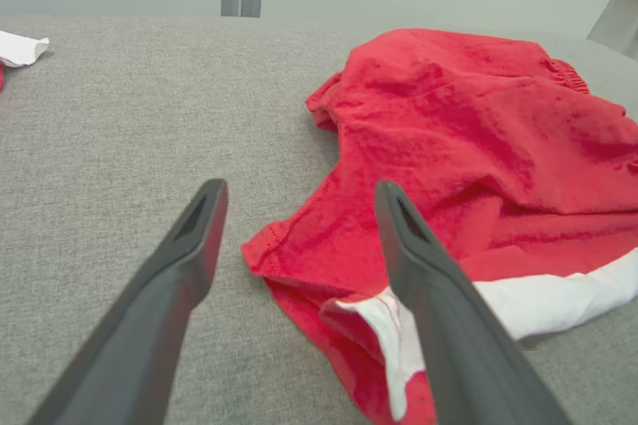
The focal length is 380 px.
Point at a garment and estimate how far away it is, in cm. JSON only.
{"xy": [568, 206], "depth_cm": 21.9}
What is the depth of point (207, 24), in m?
0.392
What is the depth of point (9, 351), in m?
0.141
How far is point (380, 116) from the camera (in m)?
0.213
